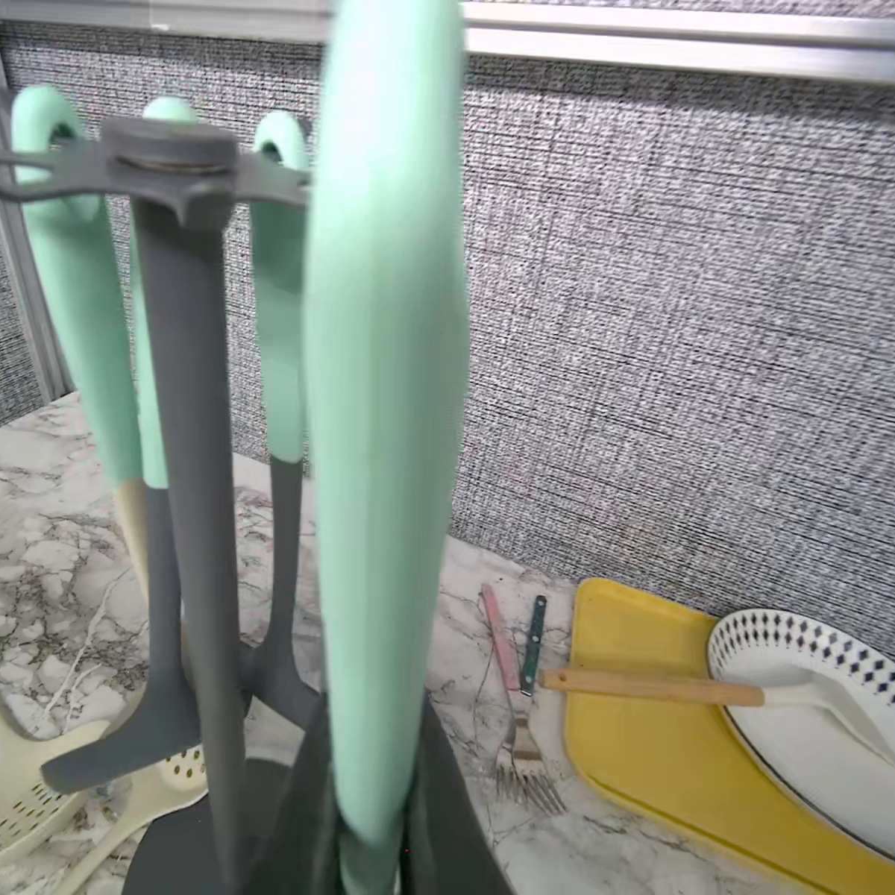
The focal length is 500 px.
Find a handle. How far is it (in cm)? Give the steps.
Pixel: (568, 679)
Edges: (540, 678), (763, 696)
Span in pixels = √((763 - 540)² + (696 - 678)²) = 224 px
Physical span ≈ 18.2 cm
Distance from the camera = focal length × physical span / span in pixels = 500 × 18.2 / 224 = 40.6 cm
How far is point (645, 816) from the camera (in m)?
0.38
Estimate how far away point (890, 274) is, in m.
0.37
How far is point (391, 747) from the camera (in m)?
0.06
